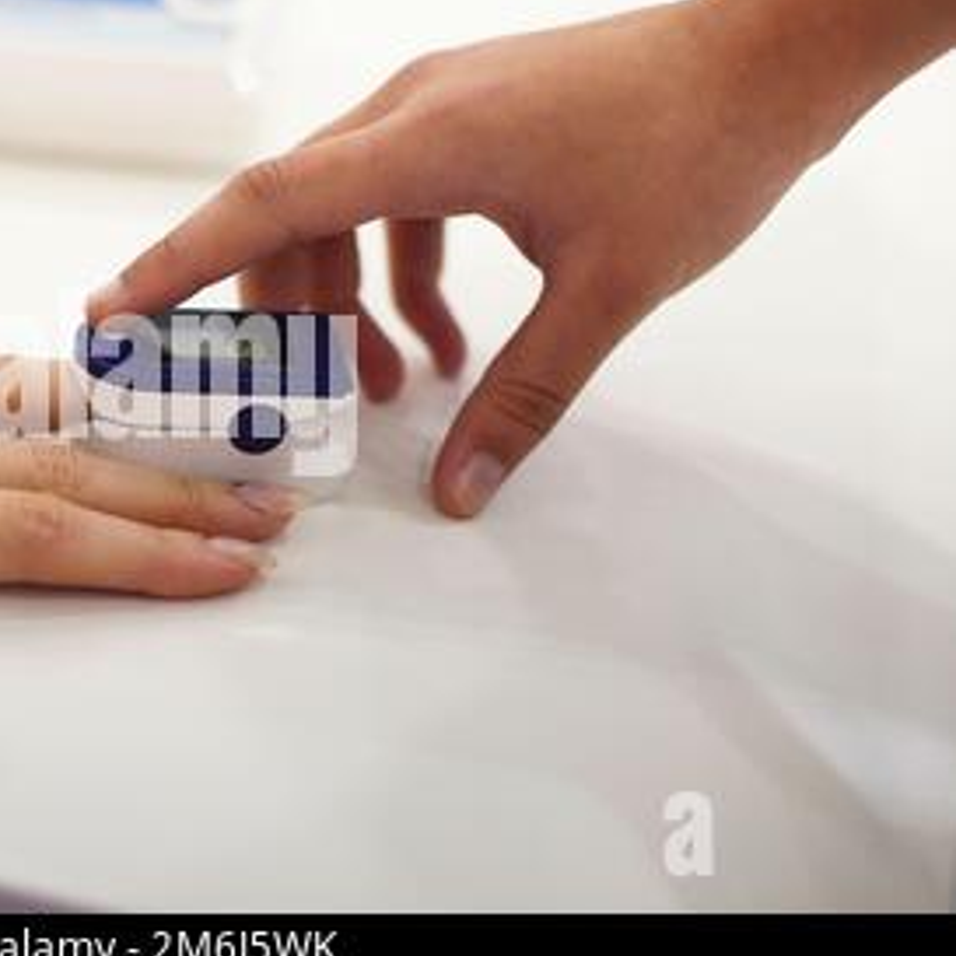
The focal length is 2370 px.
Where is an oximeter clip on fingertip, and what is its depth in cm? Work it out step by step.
Position in the image: (225, 393)
Edges: (78, 376), (355, 411)
Apparent size = sqrt((355 - 78)^2 + (411 - 376)^2) = 279 px
True size: about 5.5 cm
Distance = focal length * true size / apparent size = 2370 * 5.5 / 279 = 46.7 cm
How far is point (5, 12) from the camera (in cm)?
59.1
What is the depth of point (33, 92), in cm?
59.0
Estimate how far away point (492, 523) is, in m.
0.481
